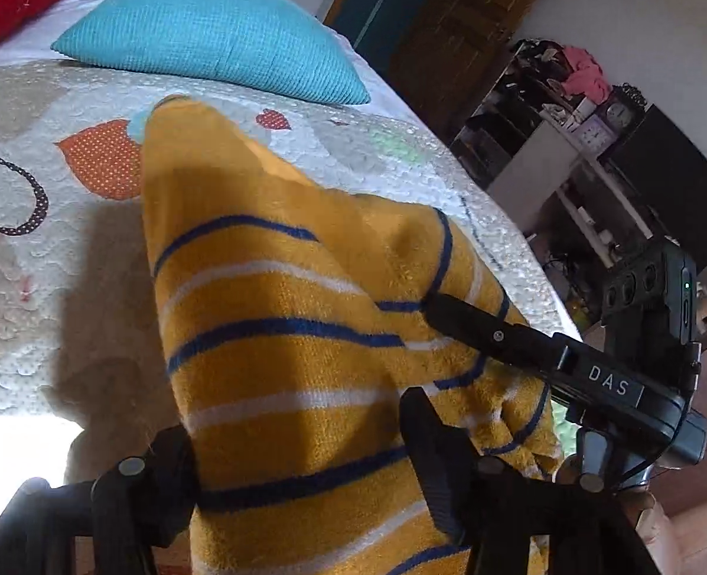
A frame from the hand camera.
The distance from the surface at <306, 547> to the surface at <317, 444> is 0.031 m.
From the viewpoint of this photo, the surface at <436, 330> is 0.175 m away.
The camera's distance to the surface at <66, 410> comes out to 0.142 m.
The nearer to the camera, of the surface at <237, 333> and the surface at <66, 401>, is the surface at <237, 333>.
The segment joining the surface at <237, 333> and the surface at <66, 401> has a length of 0.136 m.
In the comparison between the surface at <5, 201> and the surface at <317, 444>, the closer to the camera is the surface at <317, 444>.
